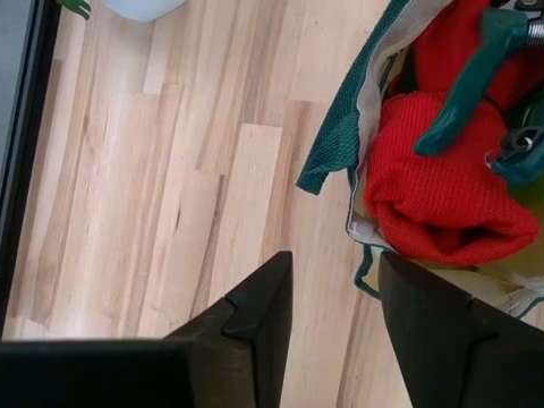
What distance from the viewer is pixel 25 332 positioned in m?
0.428

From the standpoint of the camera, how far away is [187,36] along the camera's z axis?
37.4 centimetres

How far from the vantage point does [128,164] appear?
0.392 meters

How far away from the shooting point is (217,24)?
1.189 feet

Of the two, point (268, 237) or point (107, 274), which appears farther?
point (107, 274)

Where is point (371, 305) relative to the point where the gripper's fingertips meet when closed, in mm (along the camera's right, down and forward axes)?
(62, 63, 188)

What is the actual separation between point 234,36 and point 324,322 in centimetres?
27.6

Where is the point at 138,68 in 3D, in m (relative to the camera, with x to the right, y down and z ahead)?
(-0.137, -0.140, 0.393)

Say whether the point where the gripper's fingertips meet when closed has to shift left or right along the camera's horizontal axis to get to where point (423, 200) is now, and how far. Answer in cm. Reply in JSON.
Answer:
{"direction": "right", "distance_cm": 3.1}

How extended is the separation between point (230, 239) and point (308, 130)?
0.401 ft

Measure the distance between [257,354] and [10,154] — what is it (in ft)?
1.558

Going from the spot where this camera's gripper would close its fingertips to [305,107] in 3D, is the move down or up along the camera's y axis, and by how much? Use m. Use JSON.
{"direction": "up", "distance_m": 0.106}

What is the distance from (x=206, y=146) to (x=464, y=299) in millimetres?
316

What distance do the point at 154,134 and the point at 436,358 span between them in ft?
1.191

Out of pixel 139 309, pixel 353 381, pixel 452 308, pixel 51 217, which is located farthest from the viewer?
pixel 51 217

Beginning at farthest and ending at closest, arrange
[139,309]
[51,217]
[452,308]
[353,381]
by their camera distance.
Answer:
[51,217] > [139,309] > [353,381] > [452,308]

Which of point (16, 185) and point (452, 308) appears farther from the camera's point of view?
point (16, 185)

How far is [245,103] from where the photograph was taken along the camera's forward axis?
34.7cm

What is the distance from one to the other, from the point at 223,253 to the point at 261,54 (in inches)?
7.38

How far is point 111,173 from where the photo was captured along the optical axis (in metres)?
0.399

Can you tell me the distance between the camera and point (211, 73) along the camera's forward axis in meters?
0.362

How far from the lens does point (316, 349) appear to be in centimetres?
31.0

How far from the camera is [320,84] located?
1.055 feet

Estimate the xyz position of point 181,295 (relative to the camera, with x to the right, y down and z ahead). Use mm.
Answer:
(-86, 88, 360)

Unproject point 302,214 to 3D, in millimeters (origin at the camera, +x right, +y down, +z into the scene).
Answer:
(27, 9, 321)

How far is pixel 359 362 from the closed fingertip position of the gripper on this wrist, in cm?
22.5

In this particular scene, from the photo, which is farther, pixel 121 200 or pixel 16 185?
pixel 16 185
